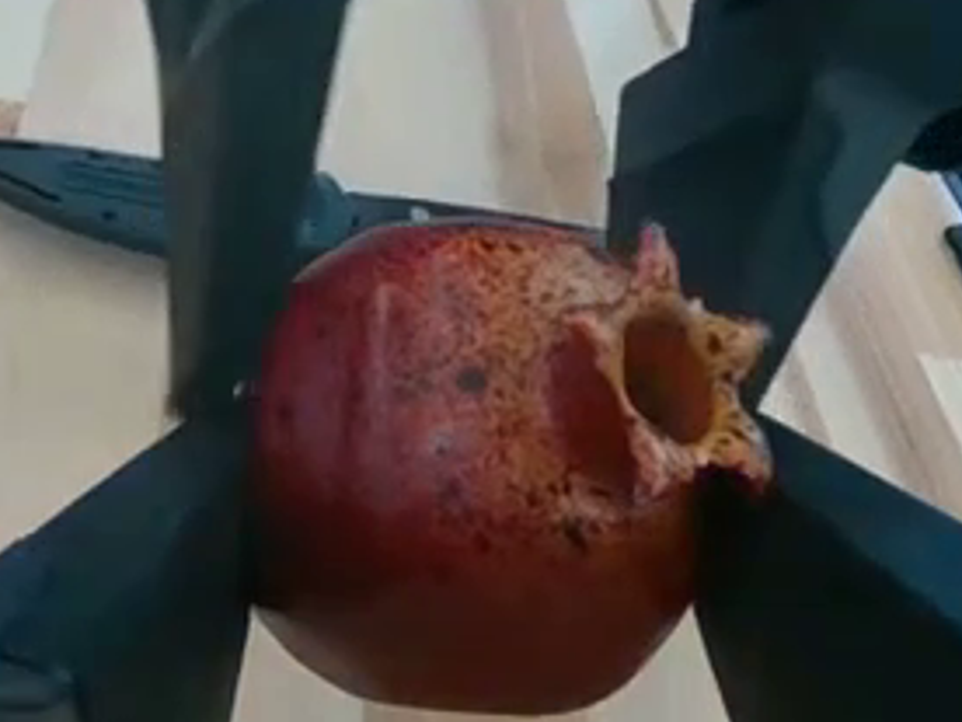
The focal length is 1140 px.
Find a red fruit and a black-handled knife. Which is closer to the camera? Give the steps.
Red fruit: at (500, 413), depth ≈ 8.7 cm
Black-handled knife: at (88, 190), depth ≈ 26.7 cm
Compare the depths: 8.7 < 26.7
Closer: red fruit
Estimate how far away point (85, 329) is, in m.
0.255
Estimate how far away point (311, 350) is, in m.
0.095
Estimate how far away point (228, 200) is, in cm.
10.4
